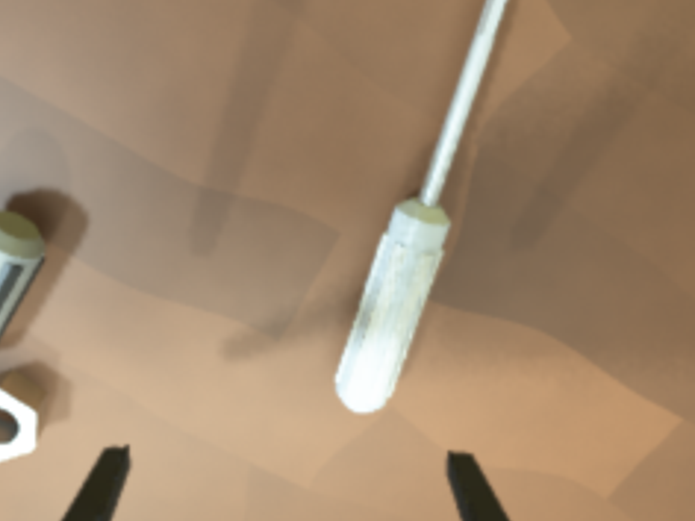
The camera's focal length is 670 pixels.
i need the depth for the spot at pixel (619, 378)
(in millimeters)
189 mm or so.
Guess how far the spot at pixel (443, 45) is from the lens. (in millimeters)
Roughly 152 mm from the viewpoint.
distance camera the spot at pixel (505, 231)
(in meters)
Its depth is about 0.170 m.
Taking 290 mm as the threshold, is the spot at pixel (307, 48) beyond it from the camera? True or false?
False.
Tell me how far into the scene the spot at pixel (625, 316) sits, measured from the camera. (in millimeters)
Looks like 182 mm.
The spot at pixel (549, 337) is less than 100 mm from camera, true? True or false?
False.
